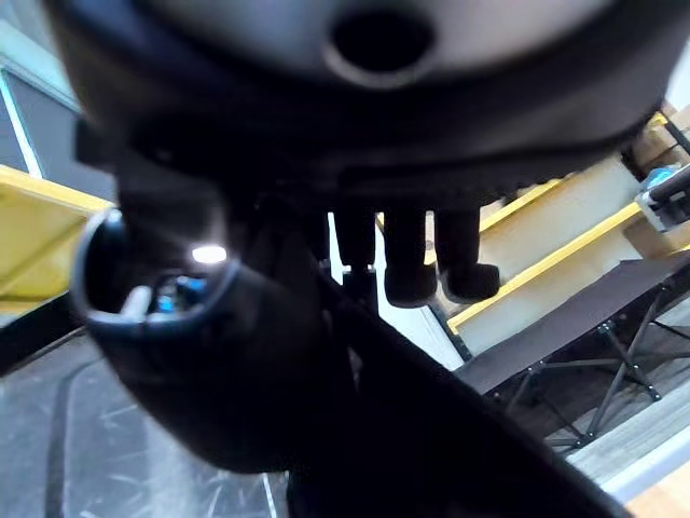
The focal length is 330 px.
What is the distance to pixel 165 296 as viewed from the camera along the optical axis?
55mm

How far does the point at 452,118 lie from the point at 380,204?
0.75 inches

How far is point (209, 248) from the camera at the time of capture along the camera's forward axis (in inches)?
2.24

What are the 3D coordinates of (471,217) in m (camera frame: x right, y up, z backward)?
(0.039, 0.015, -0.104)

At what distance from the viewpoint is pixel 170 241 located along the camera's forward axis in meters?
0.06

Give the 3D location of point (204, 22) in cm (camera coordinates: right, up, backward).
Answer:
(-1.9, 3.1, -4.2)

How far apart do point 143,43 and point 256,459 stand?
2.97 inches

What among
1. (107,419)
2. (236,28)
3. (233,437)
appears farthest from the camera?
(107,419)

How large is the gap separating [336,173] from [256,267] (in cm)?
2.2

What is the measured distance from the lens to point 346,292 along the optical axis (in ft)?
0.25

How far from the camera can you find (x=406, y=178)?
2.21 inches

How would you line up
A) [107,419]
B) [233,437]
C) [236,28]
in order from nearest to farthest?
1. [236,28]
2. [233,437]
3. [107,419]

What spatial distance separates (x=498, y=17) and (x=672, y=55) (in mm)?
28

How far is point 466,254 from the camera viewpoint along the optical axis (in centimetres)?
11.6

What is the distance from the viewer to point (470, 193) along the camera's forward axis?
64 mm

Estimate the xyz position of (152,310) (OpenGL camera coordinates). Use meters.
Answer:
(-0.033, -0.008, -0.053)

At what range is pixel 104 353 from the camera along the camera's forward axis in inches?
2.15

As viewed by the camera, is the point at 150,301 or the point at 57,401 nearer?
the point at 150,301

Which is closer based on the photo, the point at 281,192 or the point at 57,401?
the point at 281,192

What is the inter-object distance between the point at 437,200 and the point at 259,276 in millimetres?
37

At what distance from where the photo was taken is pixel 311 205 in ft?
0.20

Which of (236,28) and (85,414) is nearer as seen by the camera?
(236,28)
